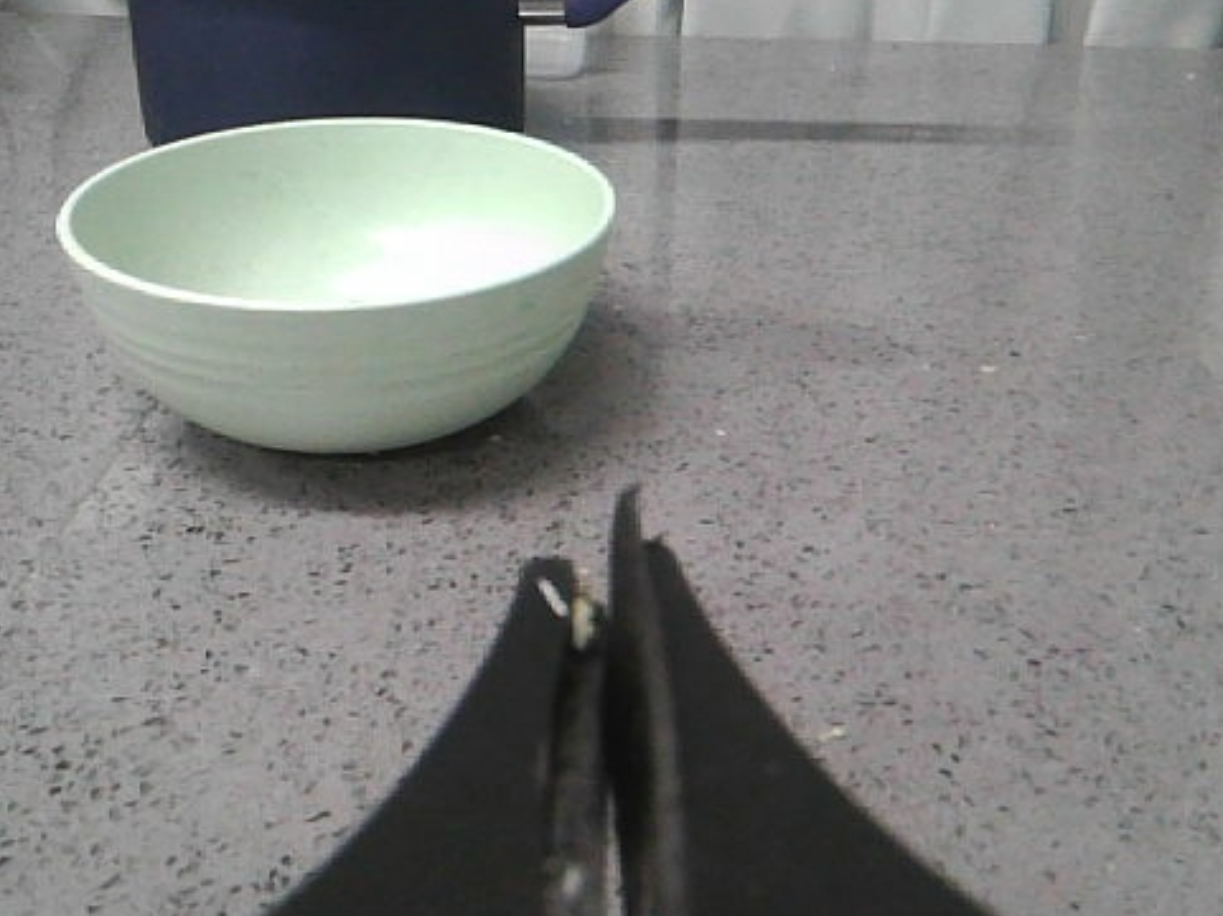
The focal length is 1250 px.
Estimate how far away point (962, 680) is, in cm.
23.9
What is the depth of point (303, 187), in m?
0.37
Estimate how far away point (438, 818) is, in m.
0.07
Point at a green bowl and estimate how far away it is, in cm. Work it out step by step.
Position in the image: (240, 311)
Opposite edges: (82, 284), (596, 284)
Apparent size = 596 - 82 = 514 px
Real size ≈ 11.4 cm
Distance = focal length · real size / apparent size = 1250 · 11.4 / 514 = 27.7 cm
